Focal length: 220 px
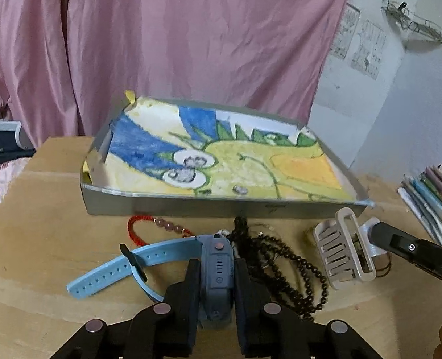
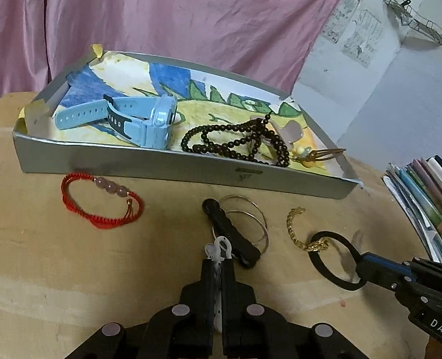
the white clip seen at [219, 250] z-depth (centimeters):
13.0
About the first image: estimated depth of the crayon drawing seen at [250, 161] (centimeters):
31.9
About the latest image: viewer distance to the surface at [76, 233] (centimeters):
11.3
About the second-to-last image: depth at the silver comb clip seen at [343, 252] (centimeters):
14.1
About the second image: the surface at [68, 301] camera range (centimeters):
8.4
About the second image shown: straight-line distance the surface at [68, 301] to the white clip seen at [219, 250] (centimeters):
9.5
